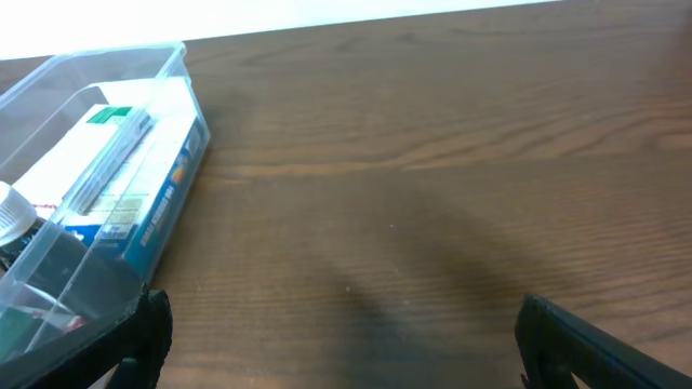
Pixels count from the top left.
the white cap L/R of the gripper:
Left
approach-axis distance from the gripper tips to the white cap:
8 cm
